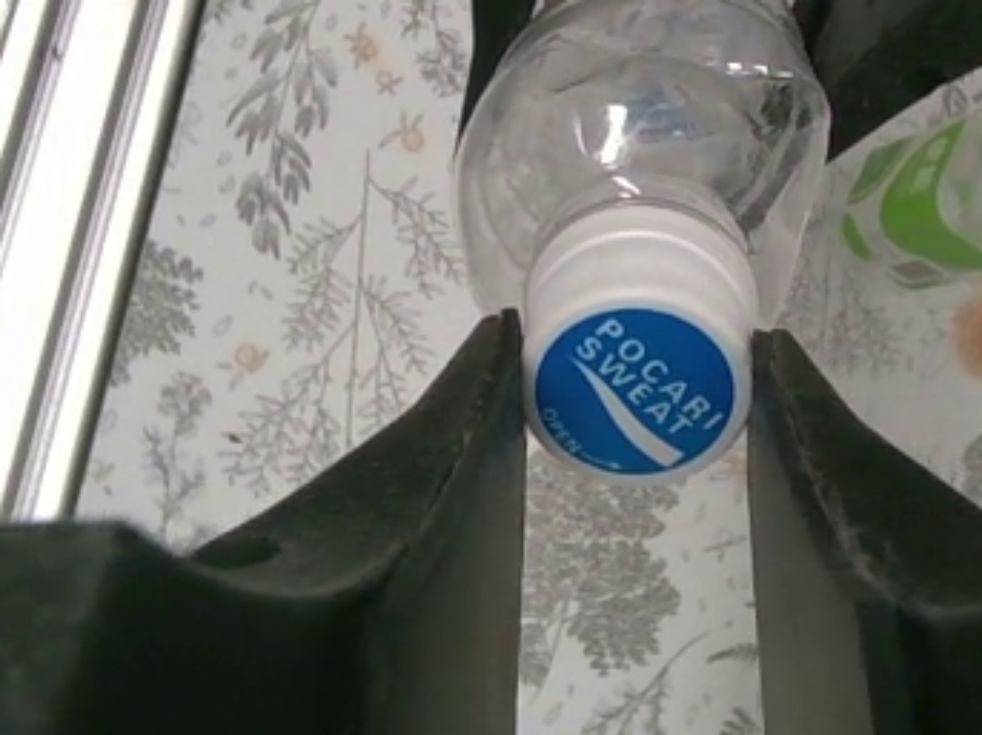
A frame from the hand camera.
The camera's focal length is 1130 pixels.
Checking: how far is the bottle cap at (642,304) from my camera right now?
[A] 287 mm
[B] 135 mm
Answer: B
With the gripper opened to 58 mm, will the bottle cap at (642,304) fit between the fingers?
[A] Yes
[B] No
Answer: A
